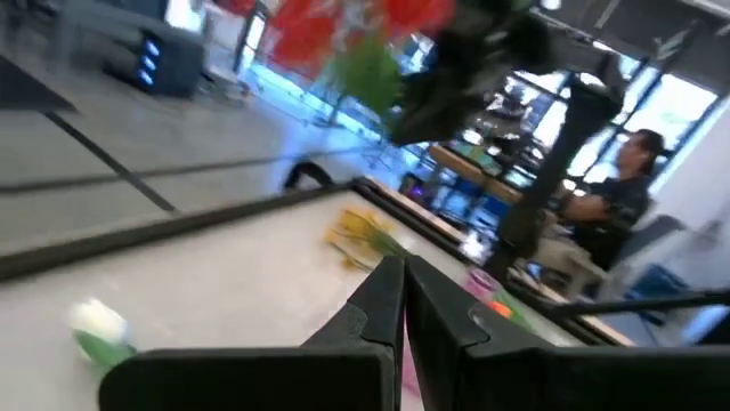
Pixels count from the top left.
what depth is pixel 451,128 at
[A] 0.36 m
[B] 2.34 m
[C] 1.25 m
[D] 0.67 m
[A]
Camera-to-pixel 675,250 range?
[A] 5.46 m
[B] 3.58 m
[B]
How far away from the viewer does pixel 699,169 sit?
[A] 3.48 m
[B] 6.76 m
[C] 13.13 m
[D] 25.49 m
[A]
Compute the depth of pixel 24,67 in camera coordinates.
[A] 2.26 m
[B] 1.17 m
[A]
Distance from camera to pixel 587,220: does it exceed 3 m?
[A] No
[B] Yes
[A]
Order pixel 78,218 and pixel 598,232 by distance to the camera: which is closest?
[A] pixel 78,218
[B] pixel 598,232
[A]
